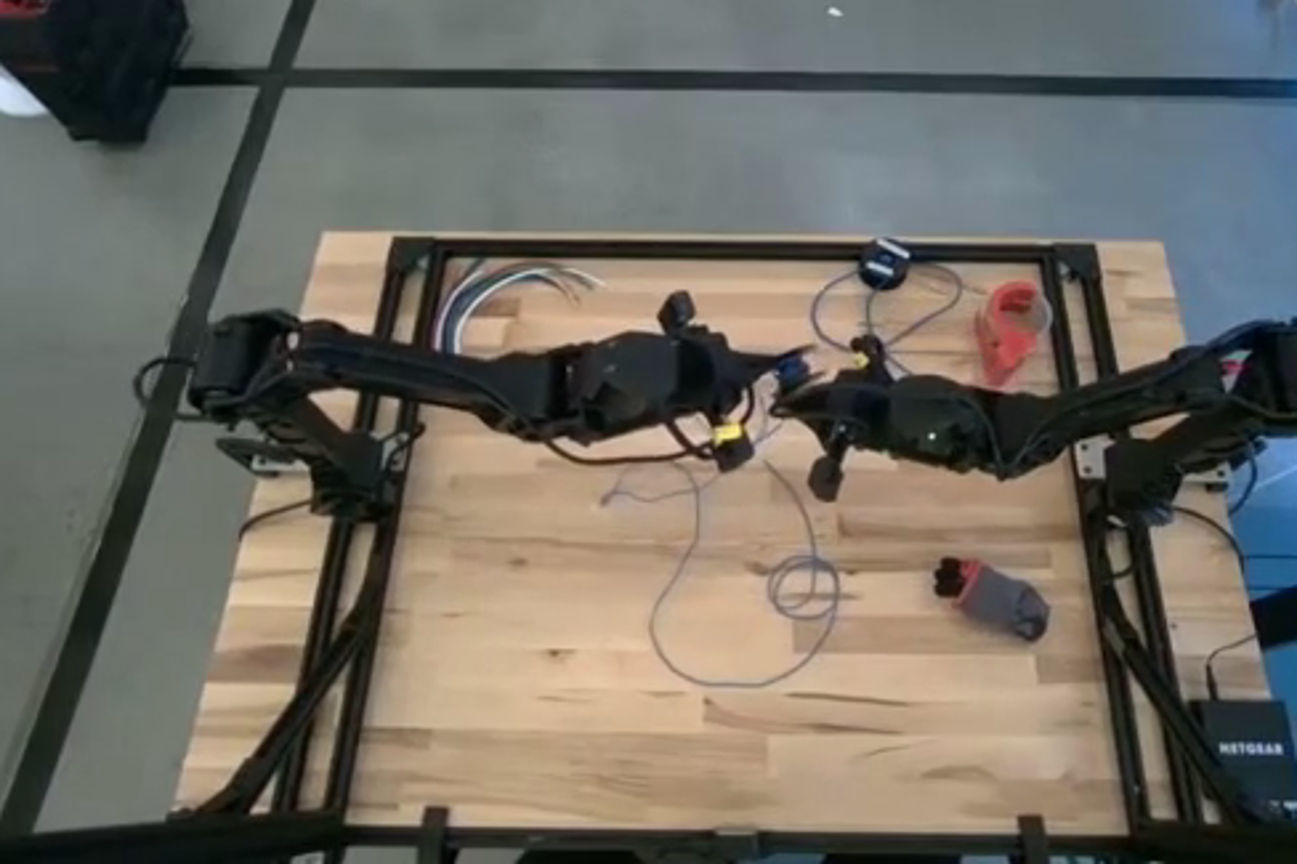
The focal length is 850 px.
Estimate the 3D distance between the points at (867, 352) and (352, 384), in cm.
50.5
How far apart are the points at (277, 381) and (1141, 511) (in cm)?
85.6
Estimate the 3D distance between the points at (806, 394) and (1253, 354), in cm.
42.3
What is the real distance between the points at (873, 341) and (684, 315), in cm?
21.5
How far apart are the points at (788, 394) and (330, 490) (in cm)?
50.3
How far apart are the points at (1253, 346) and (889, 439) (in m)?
0.334
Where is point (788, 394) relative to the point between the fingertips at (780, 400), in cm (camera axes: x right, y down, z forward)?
0.8, -0.6, -0.9
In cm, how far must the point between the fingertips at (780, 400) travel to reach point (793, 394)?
2.0
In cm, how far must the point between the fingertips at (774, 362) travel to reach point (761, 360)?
2.1
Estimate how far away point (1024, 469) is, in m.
0.830
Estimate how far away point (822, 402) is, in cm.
93.1
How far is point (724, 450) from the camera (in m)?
0.808
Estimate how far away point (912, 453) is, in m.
0.863
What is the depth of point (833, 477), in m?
0.866
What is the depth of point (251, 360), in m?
0.695
